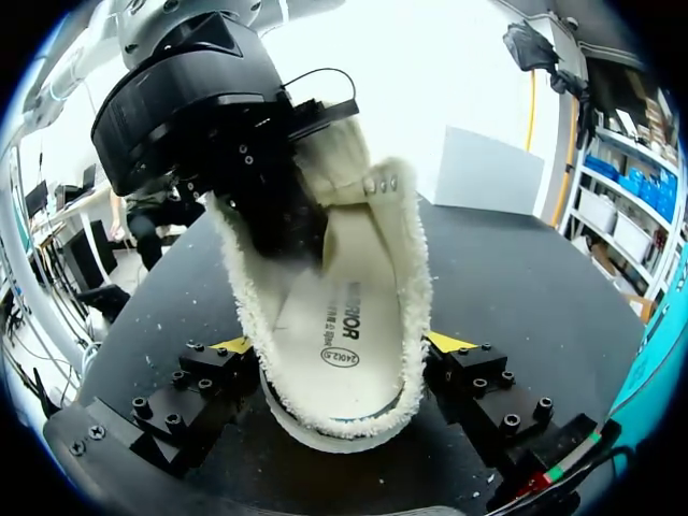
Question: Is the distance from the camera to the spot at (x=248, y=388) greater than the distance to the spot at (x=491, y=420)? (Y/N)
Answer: Y

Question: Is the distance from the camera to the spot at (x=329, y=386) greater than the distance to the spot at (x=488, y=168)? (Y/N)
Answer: N

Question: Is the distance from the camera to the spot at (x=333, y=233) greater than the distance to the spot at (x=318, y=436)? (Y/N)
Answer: Y

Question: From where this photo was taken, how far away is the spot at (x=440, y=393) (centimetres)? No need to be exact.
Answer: 8 centimetres

